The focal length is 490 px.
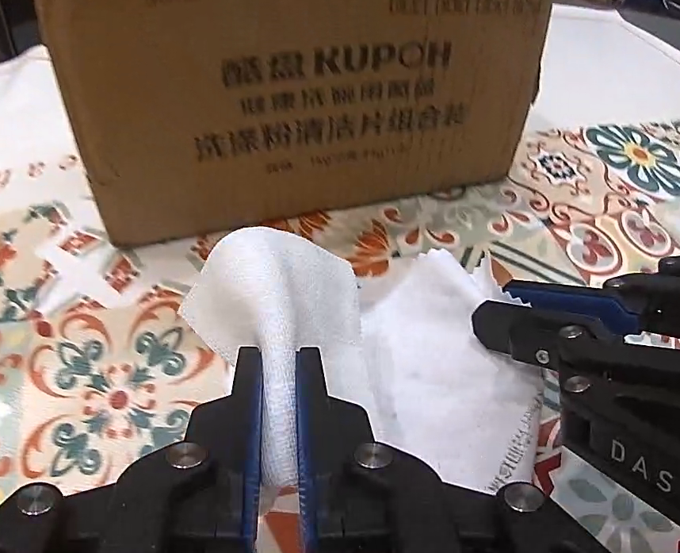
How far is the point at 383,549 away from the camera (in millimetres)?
67

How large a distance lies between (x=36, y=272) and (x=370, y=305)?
170 mm

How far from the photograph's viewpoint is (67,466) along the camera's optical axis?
15.5 centimetres

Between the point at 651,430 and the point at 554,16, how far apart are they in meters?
0.61

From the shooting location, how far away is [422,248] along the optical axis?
0.24m

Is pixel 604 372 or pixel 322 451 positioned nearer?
pixel 322 451

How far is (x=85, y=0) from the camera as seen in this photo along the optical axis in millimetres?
133

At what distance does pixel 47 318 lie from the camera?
199 mm

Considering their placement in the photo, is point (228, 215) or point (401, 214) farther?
point (401, 214)

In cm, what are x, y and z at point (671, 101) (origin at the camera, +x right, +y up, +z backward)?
(34.6, 16.5, -39.0)

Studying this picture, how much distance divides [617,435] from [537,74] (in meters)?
0.19

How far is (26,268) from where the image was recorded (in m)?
0.22

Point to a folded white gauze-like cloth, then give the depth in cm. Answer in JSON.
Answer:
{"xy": [284, 310], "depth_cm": 12.7}

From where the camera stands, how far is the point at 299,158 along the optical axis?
21.9 cm

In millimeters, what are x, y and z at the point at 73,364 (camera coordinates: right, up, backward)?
(-113, -40, -185)

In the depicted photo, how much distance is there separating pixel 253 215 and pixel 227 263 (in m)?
0.11

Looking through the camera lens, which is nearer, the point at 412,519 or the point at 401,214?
the point at 412,519

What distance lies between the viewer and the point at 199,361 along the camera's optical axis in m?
0.19
